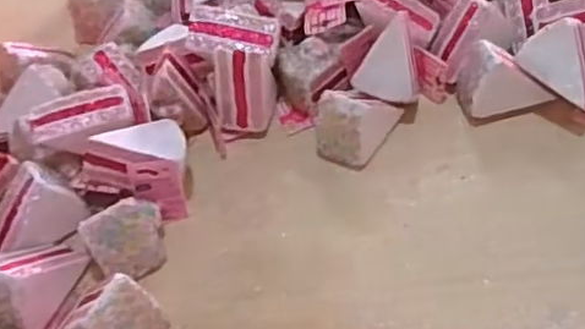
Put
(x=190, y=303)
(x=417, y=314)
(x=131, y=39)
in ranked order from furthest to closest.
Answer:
(x=131, y=39), (x=190, y=303), (x=417, y=314)

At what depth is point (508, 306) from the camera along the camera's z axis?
55.3 cm

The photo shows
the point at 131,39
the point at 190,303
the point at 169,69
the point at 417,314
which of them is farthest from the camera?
the point at 131,39

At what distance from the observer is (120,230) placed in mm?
624

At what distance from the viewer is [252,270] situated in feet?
2.081

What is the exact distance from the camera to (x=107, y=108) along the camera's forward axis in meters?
0.705

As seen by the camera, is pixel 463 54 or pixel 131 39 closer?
pixel 463 54

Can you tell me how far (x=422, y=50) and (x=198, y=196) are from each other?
27.1 cm

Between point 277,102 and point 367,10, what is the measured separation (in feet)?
0.451

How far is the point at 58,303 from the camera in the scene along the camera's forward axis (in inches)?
25.17

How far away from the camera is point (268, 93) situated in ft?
2.425

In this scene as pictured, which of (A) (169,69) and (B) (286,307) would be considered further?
(A) (169,69)

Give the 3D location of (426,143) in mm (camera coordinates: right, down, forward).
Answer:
(135, -21, 701)

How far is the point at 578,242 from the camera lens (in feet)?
1.908

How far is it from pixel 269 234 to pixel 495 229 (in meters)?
0.206

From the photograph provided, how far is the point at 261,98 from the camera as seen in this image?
0.723m

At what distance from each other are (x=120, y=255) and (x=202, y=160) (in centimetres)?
15.2

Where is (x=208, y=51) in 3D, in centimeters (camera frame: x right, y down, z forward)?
(-8.0, -11.0, 71.2)

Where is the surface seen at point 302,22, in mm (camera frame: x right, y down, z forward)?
(12, -149, 751)

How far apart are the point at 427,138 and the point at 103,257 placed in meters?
0.323

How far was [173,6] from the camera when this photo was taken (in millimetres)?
873

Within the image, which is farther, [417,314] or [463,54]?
[463,54]

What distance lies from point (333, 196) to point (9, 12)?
2.108 feet
